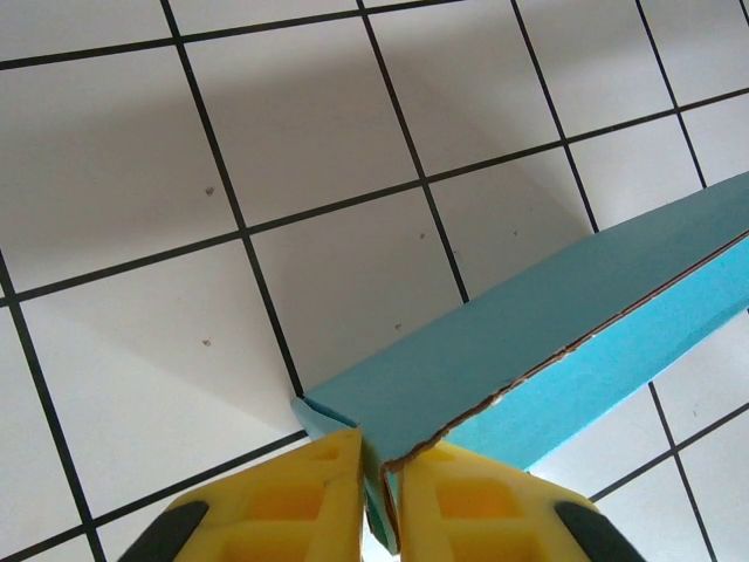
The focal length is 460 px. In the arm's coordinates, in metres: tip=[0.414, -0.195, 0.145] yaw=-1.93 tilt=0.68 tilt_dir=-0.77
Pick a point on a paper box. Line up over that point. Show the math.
Paper box: pixel (563, 340)
Going straight down, the gripper lands at: (296, 400)
Gap right in the picture ~ 0.035 m
Gap up in the picture ~ 0.023 m
Picture right, in the arm's axes = (cos(yaw), sin(yaw)) = (cos(-1.93), sin(-1.93)) = (-0.352, -0.936)
Picture up, in the arm's axes = (-sin(yaw), cos(yaw)) = (0.936, -0.352)
Move = gap right * picture right + gap up * picture up = 0.035 * (-0.352, -0.936) + 0.023 * (0.936, -0.352) = (0.009, -0.041) m
Target = tip + move = (0.414, -0.195) + (0.009, -0.041) = (0.423, -0.236) m
Distance to move = sqrt(0.009**2 + (-0.041)**2) = 0.042 m
Lined up to begin with (within 0.02 m)? 0.042 >= 0.02, so no
